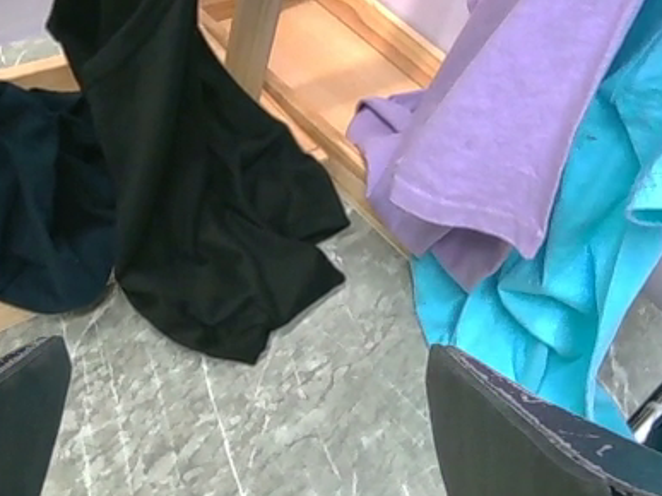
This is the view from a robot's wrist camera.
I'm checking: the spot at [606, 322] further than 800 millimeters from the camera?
no
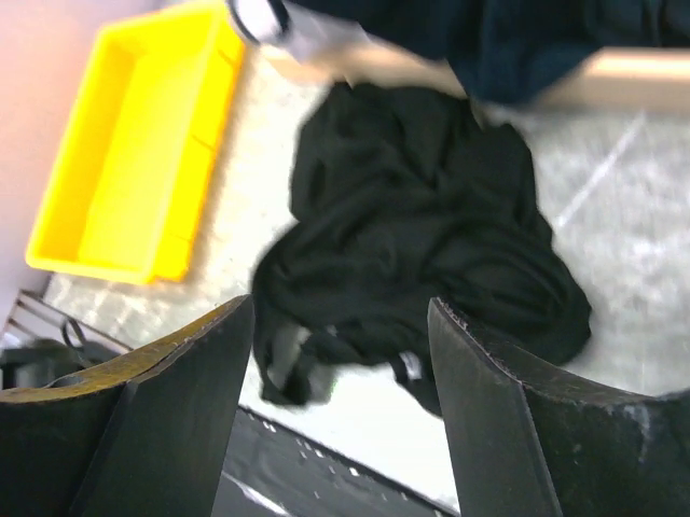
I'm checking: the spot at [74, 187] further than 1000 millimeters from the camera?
no
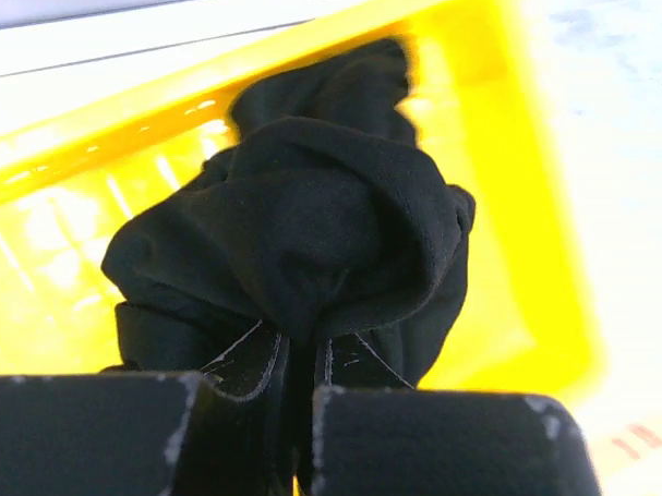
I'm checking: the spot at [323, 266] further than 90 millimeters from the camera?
yes
